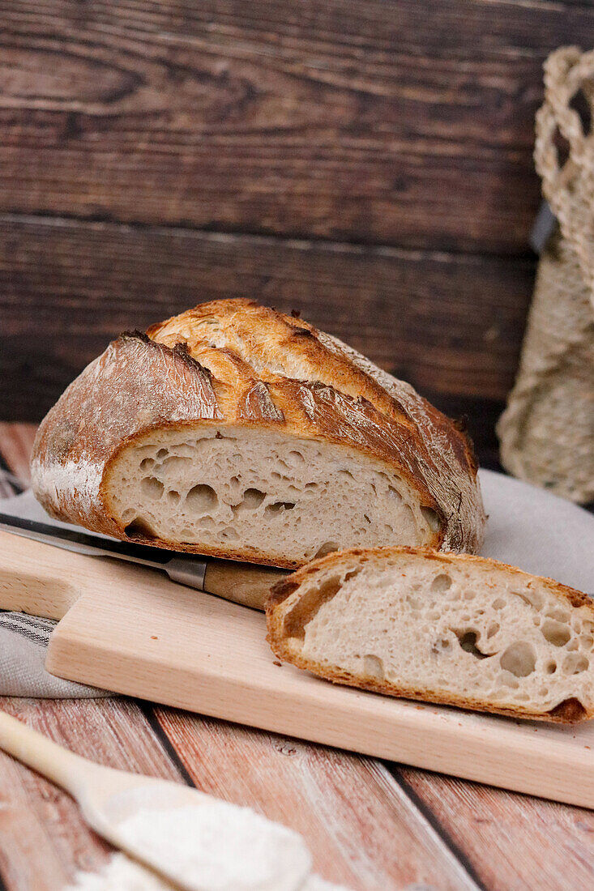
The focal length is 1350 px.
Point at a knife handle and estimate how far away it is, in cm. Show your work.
Pixel: (226, 578)
Opposite edges: (163, 567), (284, 577)
Size in the image = sqrt((284 - 163)^2 + (577 - 567)^2) = 121 px
Actual size ≈ 6.0 cm
Distance = focal length * actual size / size in the image = 1350 * 6.0 / 121 = 66.9 cm
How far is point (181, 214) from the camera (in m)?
1.003
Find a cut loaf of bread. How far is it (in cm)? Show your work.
Pixel: (254, 446)
Opposite edges: (43, 421), (475, 471)
Size in the image = sqrt((475 - 43)^2 + (471 - 421)^2) = 435 px
Actual size ≈ 21.2 cm
Distance = focal length * actual size / size in the image = 1350 * 21.2 / 435 = 65.8 cm
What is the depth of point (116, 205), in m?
0.997
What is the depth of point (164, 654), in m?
0.601
